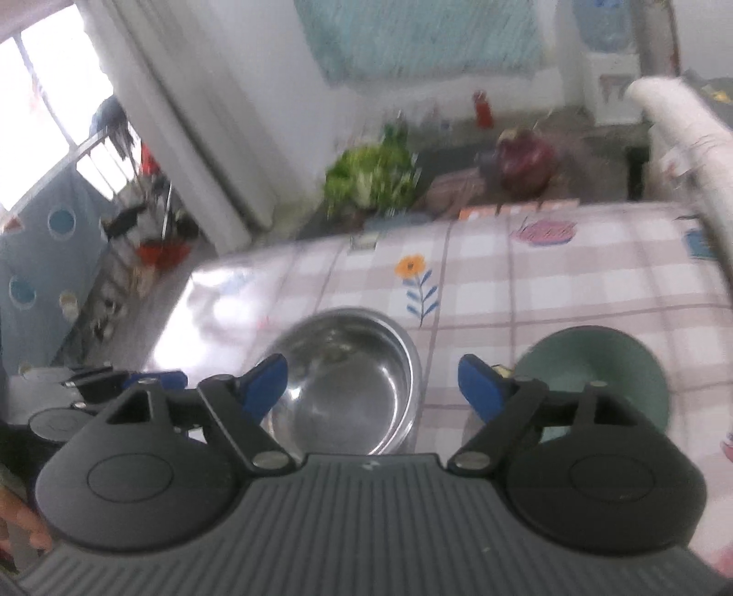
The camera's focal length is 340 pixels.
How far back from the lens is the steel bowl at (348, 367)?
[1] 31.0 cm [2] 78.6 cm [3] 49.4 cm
1
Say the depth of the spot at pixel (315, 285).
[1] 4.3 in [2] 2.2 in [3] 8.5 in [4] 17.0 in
4
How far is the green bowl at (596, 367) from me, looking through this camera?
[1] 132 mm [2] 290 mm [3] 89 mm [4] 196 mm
4
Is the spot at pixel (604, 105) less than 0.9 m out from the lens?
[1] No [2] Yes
1
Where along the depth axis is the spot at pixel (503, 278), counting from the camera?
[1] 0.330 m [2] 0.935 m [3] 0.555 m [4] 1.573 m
1
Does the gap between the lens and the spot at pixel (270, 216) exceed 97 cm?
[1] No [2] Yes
2
